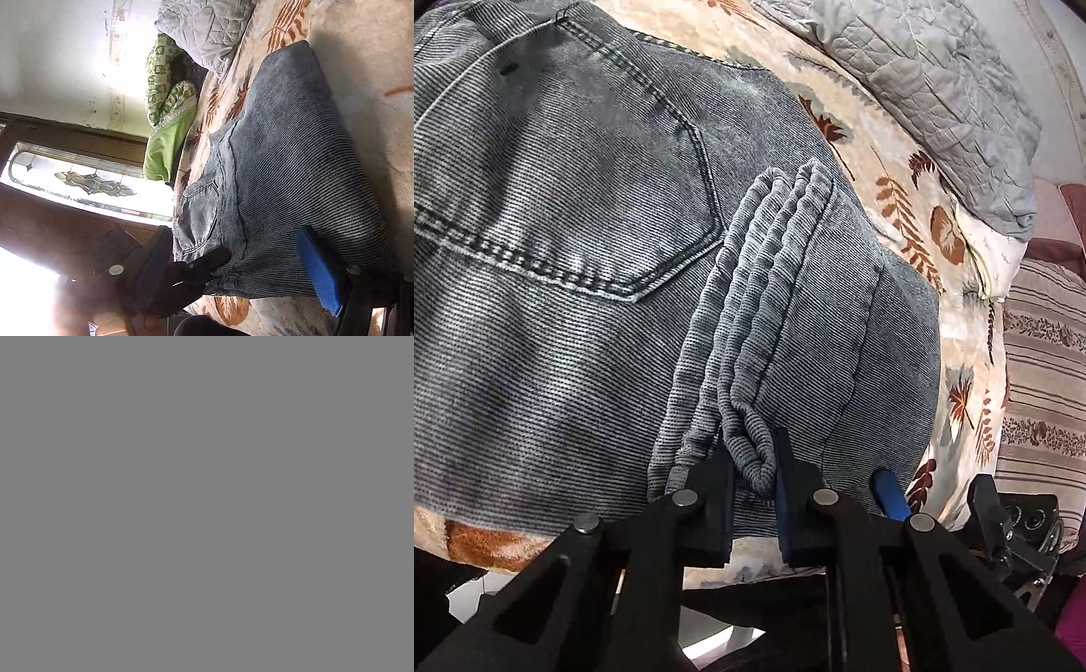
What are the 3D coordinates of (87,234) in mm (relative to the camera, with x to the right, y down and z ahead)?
(-696, 367, 1002)

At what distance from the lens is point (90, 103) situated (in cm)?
127.1

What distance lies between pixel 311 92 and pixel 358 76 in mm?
33

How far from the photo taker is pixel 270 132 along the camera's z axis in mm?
143

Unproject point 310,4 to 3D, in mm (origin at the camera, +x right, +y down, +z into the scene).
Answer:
(91, -158, 133)

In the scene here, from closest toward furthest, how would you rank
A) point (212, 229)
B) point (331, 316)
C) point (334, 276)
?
point (334, 276), point (331, 316), point (212, 229)

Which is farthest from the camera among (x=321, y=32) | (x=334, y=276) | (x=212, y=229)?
(x=212, y=229)

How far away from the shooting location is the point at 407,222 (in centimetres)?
5.3

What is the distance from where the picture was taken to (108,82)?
112.8 cm

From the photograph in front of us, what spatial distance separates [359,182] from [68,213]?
4.357ft

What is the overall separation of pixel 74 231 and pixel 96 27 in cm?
111.8

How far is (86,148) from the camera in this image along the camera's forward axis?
49.76 inches

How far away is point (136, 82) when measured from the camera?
1134mm

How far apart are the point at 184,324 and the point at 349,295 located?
36.5cm

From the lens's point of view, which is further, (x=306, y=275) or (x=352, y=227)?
(x=306, y=275)

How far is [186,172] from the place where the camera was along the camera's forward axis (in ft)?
2.437

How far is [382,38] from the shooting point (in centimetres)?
6.8

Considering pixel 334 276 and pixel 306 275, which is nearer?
pixel 334 276

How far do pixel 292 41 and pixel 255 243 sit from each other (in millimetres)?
207

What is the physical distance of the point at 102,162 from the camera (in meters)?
1.254

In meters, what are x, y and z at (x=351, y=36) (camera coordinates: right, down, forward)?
(0.095, -0.093, 0.095)

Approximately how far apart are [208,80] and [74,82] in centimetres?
104.0

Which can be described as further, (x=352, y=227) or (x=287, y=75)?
(x=287, y=75)
